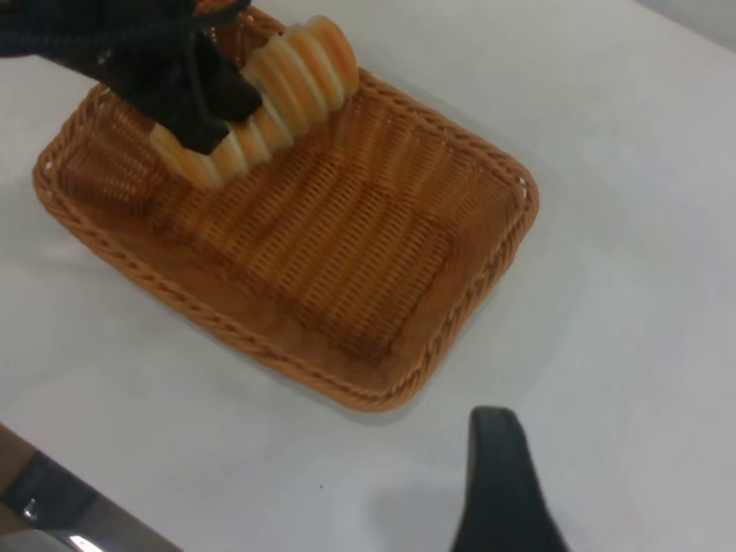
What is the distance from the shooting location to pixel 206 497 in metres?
0.506

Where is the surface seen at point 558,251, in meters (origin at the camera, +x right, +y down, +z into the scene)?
(0.156, -0.023, 0.557)

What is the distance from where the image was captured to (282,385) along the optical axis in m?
0.530

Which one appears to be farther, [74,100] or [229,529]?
[74,100]

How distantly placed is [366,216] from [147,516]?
0.904ft

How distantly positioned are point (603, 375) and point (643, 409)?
0.037 metres

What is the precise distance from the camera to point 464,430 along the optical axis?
20.33 inches

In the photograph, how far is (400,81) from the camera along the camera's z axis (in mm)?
608

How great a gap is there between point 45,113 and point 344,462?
0.390 metres

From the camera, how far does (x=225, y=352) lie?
21.21 inches

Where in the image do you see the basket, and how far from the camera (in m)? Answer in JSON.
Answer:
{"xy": [512, 236], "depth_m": 0.461}

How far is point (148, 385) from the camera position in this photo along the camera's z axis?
0.532m

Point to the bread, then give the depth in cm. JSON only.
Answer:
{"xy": [293, 75], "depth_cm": 46.3}

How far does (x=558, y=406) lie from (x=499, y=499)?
1.473ft

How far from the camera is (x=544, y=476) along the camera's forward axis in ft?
1.656

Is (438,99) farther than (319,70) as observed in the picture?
Yes

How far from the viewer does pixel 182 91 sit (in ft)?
1.241

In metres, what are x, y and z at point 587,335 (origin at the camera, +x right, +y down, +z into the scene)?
(0.171, 0.042, 0.536)

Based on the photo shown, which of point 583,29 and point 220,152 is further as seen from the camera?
point 583,29
